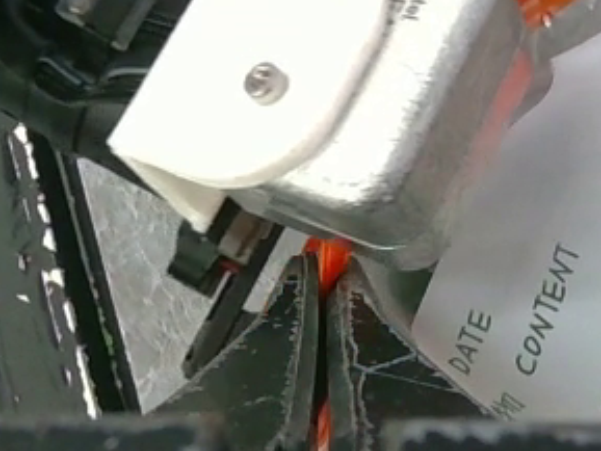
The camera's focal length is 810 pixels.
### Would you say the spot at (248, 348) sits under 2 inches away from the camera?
Nope.

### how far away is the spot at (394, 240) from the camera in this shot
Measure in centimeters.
Its depth is about 10.9 centimeters.

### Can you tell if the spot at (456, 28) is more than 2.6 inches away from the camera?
Yep.

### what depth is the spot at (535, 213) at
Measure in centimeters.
About 14.1 centimeters from the camera.

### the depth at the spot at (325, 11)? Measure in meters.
The depth is 0.107 meters.

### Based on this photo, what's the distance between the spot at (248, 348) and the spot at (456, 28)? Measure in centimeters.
Roughly 4.8 centimeters.

